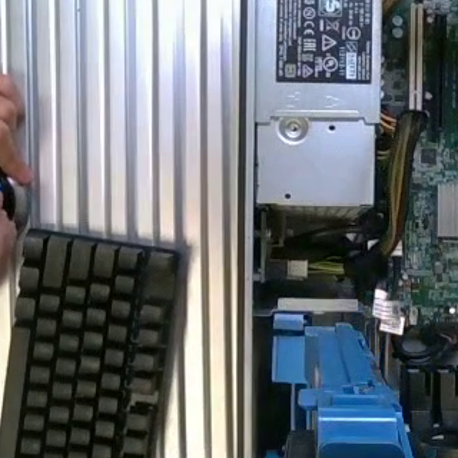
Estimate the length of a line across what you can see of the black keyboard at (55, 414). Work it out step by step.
Real span ≈ 11.9 cm
Edge pixels: (3, 407), (152, 427)
Apparent span = √((152 - 3)² + (427 - 407)²) = 150 px
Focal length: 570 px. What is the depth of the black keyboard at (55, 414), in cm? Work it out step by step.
Depth = focal length × real span / apparent span = 570 × 11.9 / 150 = 45.2 cm
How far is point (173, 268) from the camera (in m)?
0.447
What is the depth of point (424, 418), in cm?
37.8
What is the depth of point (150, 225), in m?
0.471
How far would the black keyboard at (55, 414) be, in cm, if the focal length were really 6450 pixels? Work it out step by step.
Depth = focal length × real span / apparent span = 6450 × 11.9 / 150 = 511.7 cm
